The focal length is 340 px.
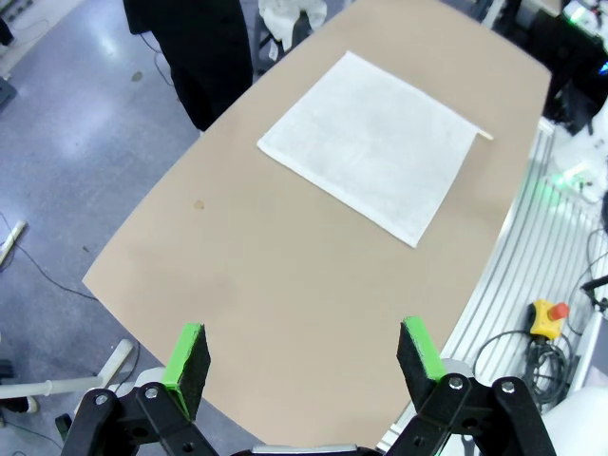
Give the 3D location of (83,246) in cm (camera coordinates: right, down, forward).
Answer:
(-111.2, 6.0, 150.1)

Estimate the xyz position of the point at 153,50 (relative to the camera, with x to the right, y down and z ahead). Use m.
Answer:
(-0.992, -1.224, 1.915)

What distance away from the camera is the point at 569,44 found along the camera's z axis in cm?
138.9

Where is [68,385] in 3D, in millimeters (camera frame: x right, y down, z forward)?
(-931, 600, 1052)

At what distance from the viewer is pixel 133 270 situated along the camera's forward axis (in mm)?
572

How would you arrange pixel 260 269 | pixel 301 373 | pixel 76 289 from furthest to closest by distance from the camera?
pixel 76 289 > pixel 260 269 > pixel 301 373

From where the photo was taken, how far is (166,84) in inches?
71.26

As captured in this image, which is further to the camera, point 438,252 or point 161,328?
point 438,252

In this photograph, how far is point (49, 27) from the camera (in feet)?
7.021

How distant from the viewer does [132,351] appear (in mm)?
1369

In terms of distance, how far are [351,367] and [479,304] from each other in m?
0.369

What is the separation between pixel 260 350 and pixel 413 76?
0.675m

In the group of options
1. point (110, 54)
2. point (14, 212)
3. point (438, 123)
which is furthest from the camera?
point (110, 54)

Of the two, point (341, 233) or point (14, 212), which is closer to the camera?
point (341, 233)

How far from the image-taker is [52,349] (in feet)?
4.391

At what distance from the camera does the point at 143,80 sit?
1827mm

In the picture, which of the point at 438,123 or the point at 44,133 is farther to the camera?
the point at 44,133

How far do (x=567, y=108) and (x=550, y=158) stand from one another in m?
1.294

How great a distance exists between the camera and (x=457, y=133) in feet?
2.212

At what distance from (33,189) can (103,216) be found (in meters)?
0.622

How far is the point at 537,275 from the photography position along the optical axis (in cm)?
71.9

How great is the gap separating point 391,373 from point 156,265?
17.61 inches

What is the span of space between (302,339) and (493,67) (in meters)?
0.835
